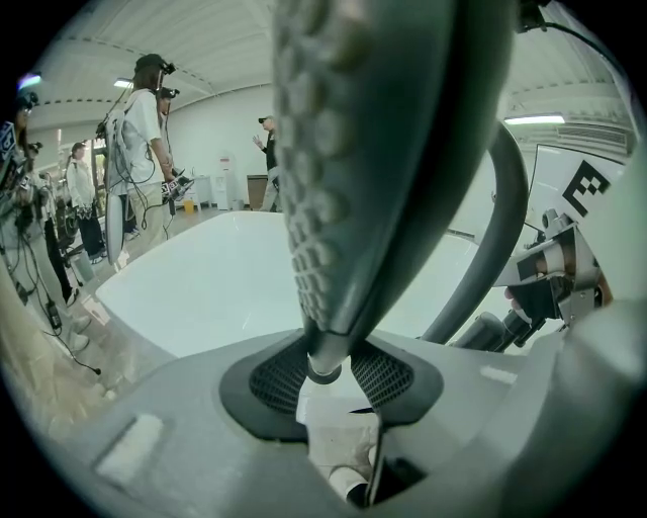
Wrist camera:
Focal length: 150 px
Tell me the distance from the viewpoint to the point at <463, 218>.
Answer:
Looks like 3.067 metres.
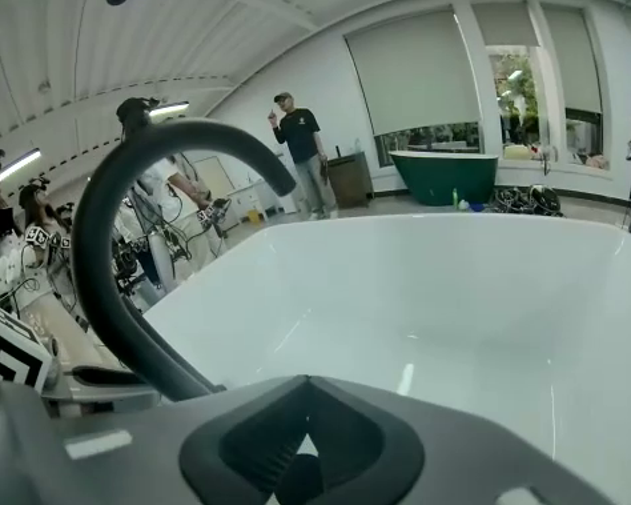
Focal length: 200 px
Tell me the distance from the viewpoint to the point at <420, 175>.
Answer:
Looks like 2.053 metres.
